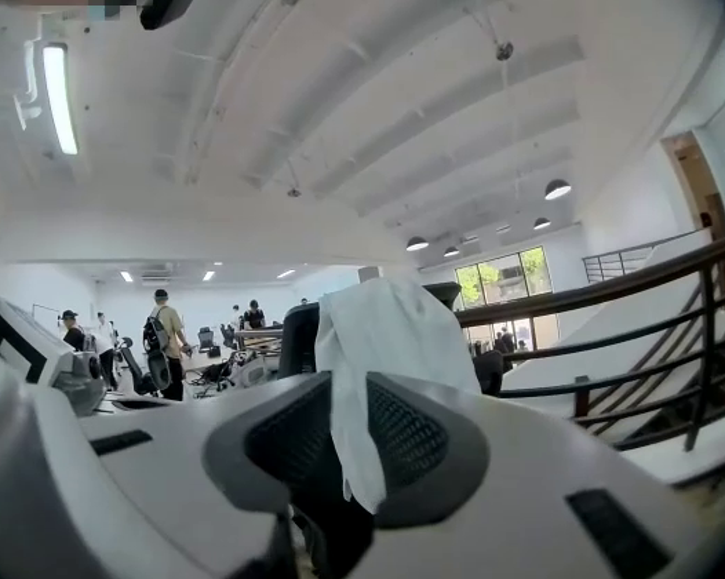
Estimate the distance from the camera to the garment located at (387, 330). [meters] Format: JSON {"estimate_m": 0.21}
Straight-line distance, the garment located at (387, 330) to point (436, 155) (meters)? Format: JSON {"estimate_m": 4.81}
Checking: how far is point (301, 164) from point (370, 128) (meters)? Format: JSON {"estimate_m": 1.50}
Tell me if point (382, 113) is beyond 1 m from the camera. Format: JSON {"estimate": true}
